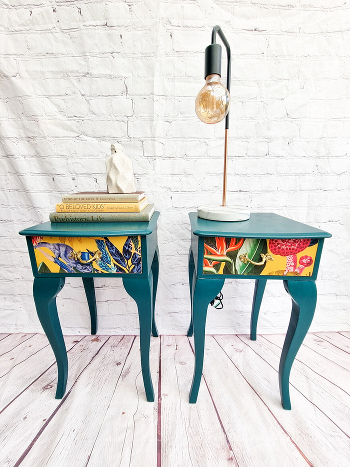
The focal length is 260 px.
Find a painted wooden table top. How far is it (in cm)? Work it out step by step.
Position in the image: (93, 229)
Endpoints: (20, 232), (155, 226)
Span in pixels = sqrt((155 - 20)**2 + (232 - 226)**2) = 135 px
Physical span ~ 32.6 cm
Distance = focal length * physical span / span in pixels = 260 * 32.6 / 135 = 62.8 cm
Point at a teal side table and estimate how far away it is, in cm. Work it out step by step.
Position in the image: (258, 263)
Endpoints: (258, 214), (283, 407)
Span in pixels = sqrt((283 - 258)**2 + (407 - 214)**2) = 195 px
Physical span ~ 47.8 cm
Distance = focal length * physical span / span in pixels = 260 * 47.8 / 195 = 63.7 cm
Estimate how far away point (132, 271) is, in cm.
64.5
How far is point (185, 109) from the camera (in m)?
0.90
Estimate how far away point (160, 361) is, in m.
0.88
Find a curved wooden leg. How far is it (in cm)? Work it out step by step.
Position in the image: (145, 322)
Endpoints: (139, 277), (149, 401)
Span in pixels = sqrt((149 - 139)**2 + (401 - 277)**2) = 124 px
Physical span ~ 31.6 cm
Distance = focal length * physical span / span in pixels = 260 * 31.6 / 124 = 66.3 cm
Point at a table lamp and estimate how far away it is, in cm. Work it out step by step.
Position in the image: (214, 114)
Endpoints: (214, 26), (223, 219)
Span in pixels = sqrt((223 - 214)**2 + (219 - 26)**2) = 193 px
Physical span ~ 49.0 cm
Distance = focal length * physical span / span in pixels = 260 * 49.0 / 193 = 66.0 cm
